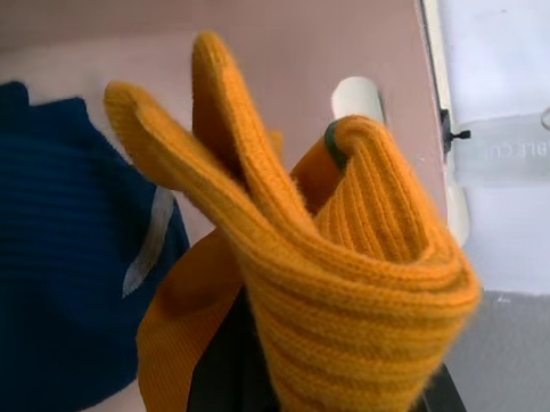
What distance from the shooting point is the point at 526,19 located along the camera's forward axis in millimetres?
466

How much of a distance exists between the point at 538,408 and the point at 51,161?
519 millimetres

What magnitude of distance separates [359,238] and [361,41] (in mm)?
146

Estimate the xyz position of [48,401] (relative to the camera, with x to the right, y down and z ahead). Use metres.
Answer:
(-0.076, 0.065, 0.143)

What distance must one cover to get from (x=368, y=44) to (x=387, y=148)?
0.130 metres

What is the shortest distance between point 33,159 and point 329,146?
10.1 centimetres

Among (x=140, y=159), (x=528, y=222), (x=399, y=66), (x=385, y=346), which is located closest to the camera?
(x=385, y=346)

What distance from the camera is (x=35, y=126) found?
144mm

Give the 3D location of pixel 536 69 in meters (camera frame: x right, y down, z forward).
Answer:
(0.279, -0.145, 0.482)

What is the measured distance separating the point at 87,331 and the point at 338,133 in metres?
0.111

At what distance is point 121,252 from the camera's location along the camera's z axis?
157 mm

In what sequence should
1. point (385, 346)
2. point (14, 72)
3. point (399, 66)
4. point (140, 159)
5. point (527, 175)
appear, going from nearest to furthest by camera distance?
1. point (385, 346)
2. point (140, 159)
3. point (14, 72)
4. point (399, 66)
5. point (527, 175)

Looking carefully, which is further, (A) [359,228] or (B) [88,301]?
(B) [88,301]

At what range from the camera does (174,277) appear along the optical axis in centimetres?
12.0

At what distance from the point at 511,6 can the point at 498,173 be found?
6.99 inches

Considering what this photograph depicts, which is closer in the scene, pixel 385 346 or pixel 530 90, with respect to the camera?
pixel 385 346

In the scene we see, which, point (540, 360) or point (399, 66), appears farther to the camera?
point (540, 360)

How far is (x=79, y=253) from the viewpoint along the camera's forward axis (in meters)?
0.141

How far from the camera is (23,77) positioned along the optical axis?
0.473 ft

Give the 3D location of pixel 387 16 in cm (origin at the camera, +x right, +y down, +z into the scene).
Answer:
(4.3, -7.3, 17.4)

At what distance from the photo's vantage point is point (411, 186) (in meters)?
0.064

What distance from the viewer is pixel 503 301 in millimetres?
608

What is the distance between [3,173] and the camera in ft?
0.428
